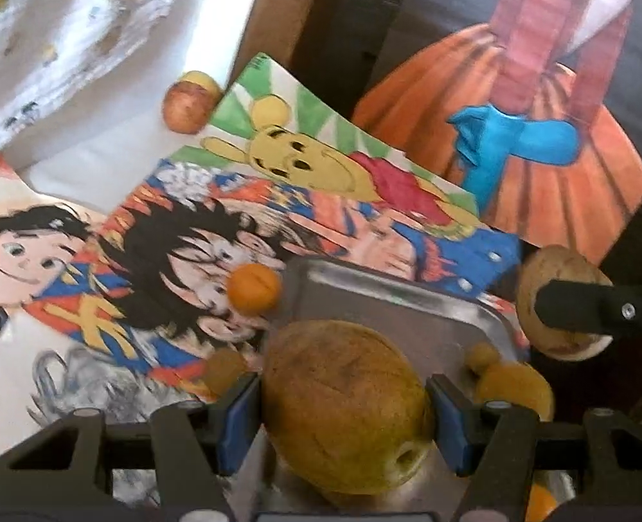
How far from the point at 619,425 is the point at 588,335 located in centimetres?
9.5

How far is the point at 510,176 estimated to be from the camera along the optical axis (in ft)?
2.760

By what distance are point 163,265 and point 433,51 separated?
638mm

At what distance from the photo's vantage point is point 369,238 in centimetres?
44.4

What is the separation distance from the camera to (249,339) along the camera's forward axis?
309 mm

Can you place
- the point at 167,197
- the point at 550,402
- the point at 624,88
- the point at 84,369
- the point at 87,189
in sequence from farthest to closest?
the point at 624,88
the point at 167,197
the point at 87,189
the point at 550,402
the point at 84,369

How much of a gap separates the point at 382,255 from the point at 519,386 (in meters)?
0.194

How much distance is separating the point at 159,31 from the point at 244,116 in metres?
0.157

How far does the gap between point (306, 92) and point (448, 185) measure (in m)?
0.247

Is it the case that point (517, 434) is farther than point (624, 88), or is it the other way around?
point (624, 88)

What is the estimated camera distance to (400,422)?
0.376ft

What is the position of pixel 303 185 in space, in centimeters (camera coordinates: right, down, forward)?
(-2.1, -8.5, 53.3)

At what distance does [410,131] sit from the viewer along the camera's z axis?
0.837m

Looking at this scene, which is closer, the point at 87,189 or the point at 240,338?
the point at 240,338

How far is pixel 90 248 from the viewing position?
1.048ft

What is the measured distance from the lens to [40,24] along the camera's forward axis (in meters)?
0.283

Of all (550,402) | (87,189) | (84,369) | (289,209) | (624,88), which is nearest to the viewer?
(84,369)

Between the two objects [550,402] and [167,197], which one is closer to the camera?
[550,402]

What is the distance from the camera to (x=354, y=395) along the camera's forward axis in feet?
0.375

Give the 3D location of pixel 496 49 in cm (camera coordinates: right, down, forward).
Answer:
(30.2, -37.1, 73.3)

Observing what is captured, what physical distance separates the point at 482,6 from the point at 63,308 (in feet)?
2.533

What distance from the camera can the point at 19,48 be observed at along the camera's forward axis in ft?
0.884

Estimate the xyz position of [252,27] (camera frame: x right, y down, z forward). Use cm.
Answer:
(-9.4, -31.4, 58.2)
